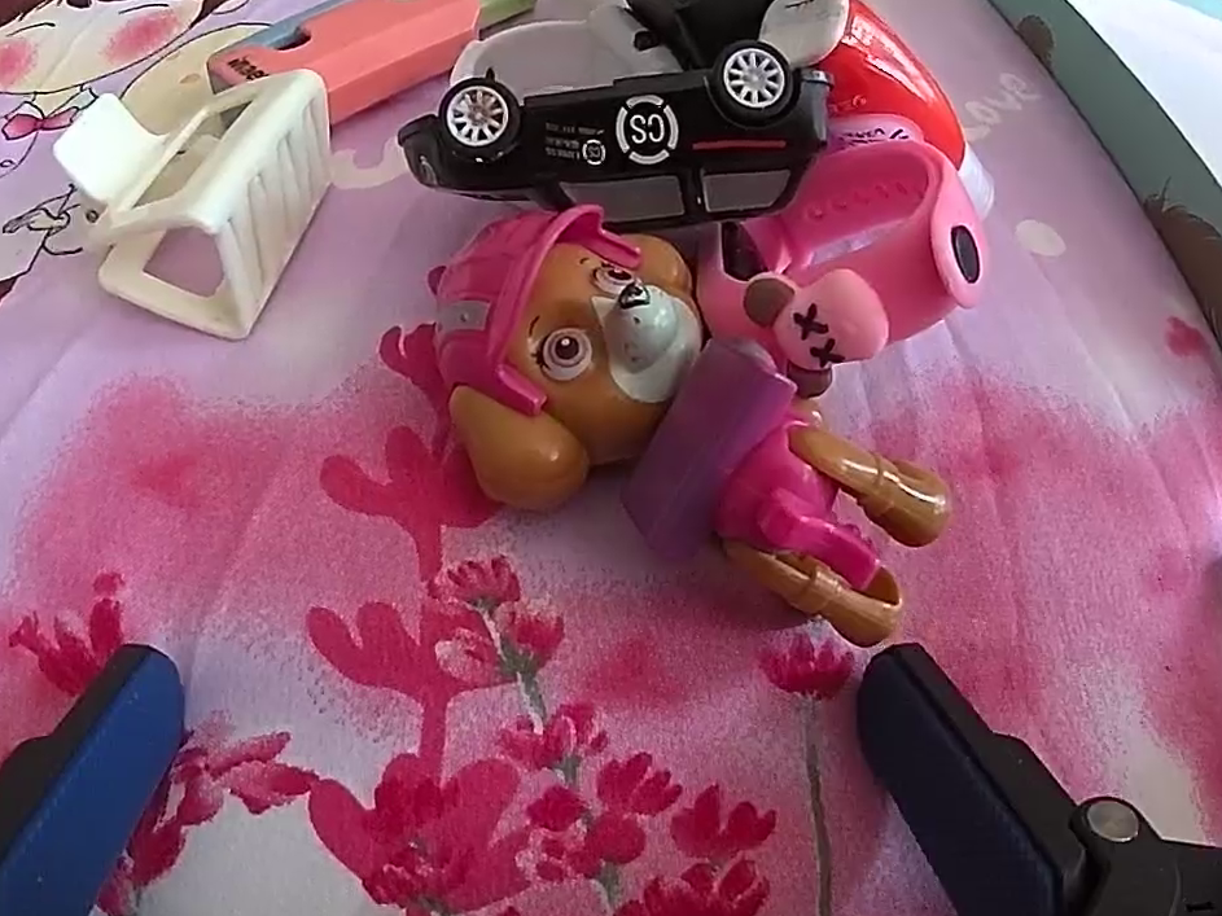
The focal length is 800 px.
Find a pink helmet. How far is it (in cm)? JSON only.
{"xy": [481, 290], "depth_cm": 10.6}
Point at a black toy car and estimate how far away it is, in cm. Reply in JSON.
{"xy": [661, 150], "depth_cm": 11.7}
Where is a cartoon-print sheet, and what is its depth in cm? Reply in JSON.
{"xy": [517, 881], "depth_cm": 8.8}
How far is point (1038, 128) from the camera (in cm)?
19.0
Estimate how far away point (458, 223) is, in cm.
15.9
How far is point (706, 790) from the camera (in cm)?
9.4
